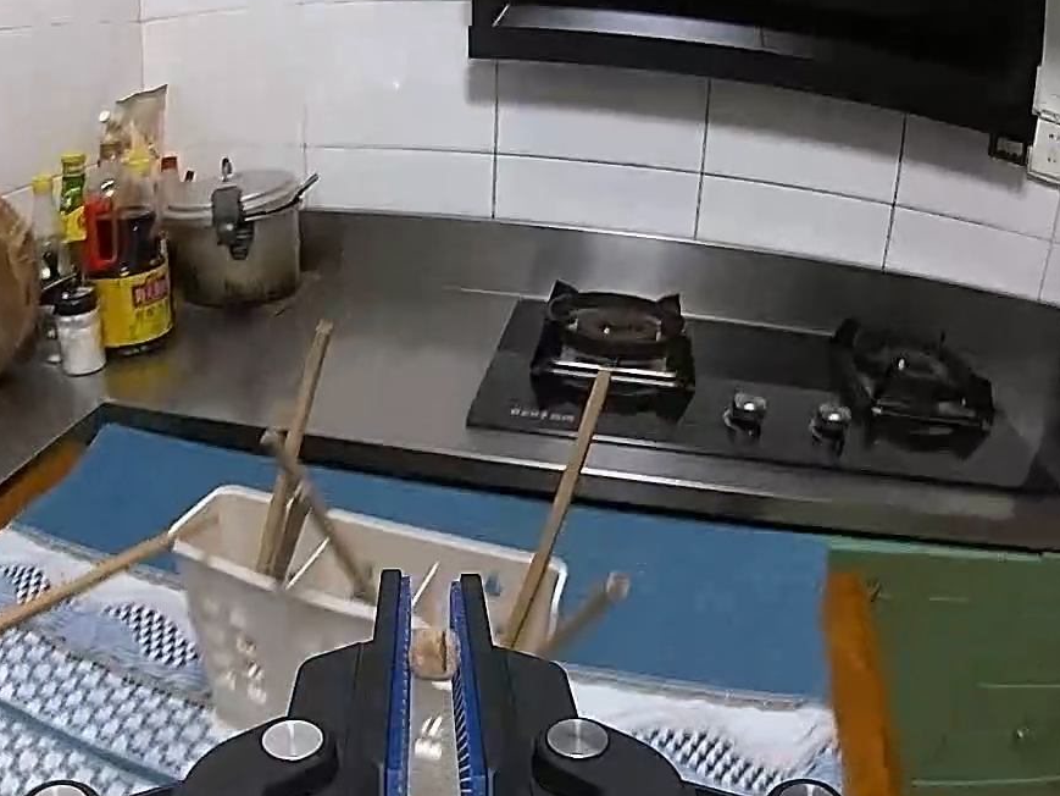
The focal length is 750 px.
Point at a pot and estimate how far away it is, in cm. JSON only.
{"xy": [236, 228], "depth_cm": 97.5}
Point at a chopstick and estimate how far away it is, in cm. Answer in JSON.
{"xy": [601, 383], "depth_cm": 34.2}
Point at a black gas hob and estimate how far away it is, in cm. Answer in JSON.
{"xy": [865, 399], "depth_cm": 85.0}
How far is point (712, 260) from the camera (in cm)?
110.2
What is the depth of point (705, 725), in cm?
41.6
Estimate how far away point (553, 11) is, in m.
0.982
